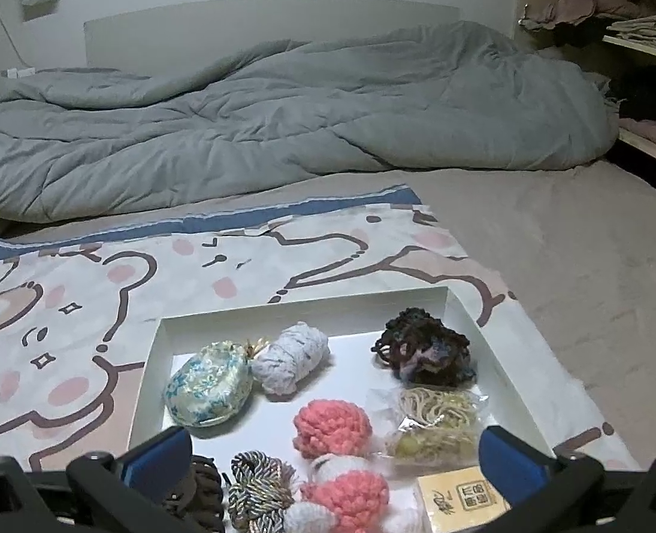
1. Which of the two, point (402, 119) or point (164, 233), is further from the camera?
point (402, 119)
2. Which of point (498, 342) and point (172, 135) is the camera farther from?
point (172, 135)
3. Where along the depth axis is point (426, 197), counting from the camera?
about 82 cm
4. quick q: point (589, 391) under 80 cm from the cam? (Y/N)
Y
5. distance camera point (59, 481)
about 7 cm
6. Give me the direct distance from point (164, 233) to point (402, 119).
about 56 cm
